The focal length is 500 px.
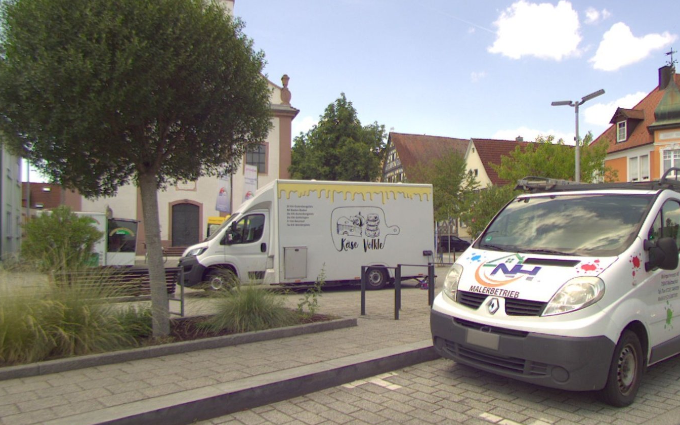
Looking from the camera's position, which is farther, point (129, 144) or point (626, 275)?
point (129, 144)

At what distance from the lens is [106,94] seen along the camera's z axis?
16.8ft

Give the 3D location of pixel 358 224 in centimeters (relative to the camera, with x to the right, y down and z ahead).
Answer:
(51, 30, 1309)

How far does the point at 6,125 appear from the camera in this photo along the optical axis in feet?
18.0

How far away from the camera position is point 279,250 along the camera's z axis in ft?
40.4

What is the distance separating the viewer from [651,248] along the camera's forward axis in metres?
4.40

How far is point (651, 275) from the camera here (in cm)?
438

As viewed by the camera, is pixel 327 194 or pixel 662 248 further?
pixel 327 194

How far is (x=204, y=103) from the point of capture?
5.77 meters

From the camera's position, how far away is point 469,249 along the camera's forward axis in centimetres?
543

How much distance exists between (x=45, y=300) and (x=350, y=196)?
8.74 metres

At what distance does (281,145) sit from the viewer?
41124mm

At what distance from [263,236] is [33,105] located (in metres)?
7.47

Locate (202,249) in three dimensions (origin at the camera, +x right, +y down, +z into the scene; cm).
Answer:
(-323, 84, 1207)

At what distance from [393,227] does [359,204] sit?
116 centimetres

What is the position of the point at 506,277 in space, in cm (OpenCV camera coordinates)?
(155, 58, 459)

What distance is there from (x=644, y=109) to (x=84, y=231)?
3744cm

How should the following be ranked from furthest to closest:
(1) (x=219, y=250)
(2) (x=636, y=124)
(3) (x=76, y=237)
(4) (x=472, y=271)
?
(2) (x=636, y=124), (3) (x=76, y=237), (1) (x=219, y=250), (4) (x=472, y=271)

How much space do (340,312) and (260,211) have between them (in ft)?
15.4

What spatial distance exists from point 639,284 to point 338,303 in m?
6.42

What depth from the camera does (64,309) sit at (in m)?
5.42

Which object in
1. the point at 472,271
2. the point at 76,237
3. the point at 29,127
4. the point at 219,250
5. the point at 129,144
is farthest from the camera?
the point at 76,237
